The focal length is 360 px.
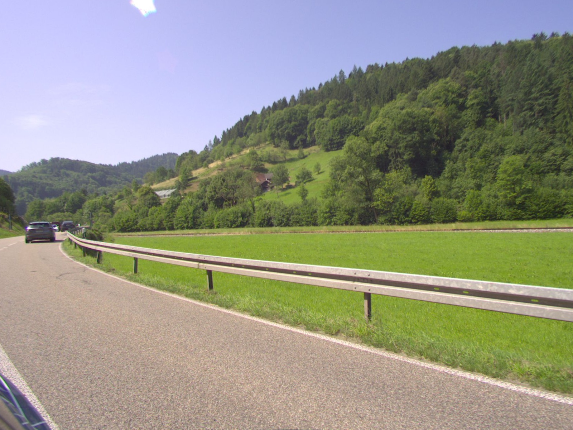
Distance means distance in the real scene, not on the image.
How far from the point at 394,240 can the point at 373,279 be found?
22349 mm

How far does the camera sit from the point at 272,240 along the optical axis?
52.9 meters

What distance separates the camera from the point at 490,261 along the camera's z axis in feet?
78.6

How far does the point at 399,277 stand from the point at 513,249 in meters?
14.1

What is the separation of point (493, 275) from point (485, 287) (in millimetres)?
2750

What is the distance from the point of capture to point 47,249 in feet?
73.7

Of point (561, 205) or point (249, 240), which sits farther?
point (561, 205)

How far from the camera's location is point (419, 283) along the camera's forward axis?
1974 cm

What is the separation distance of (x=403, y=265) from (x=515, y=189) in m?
64.7

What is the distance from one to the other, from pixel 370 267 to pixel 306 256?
390 inches

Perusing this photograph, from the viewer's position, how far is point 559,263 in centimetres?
2205

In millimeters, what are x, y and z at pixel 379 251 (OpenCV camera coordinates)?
(8715, 3338, 33410)

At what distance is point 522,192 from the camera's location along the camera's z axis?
76.3 m

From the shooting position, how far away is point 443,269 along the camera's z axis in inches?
884

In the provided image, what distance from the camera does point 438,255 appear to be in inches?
1105

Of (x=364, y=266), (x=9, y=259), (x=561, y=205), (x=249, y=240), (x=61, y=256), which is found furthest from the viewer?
(x=561, y=205)

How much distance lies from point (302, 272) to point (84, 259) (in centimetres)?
1418

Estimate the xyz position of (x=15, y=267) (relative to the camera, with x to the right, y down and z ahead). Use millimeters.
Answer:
(-9854, 1852, 13204)

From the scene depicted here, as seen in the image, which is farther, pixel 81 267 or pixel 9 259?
pixel 9 259

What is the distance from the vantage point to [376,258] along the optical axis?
95.8ft

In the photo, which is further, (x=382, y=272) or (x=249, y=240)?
(x=249, y=240)

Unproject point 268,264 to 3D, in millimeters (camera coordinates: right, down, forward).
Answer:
(-1540, 4185, 31263)

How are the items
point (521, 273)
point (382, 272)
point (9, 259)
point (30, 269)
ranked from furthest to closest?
point (382, 272), point (521, 273), point (9, 259), point (30, 269)
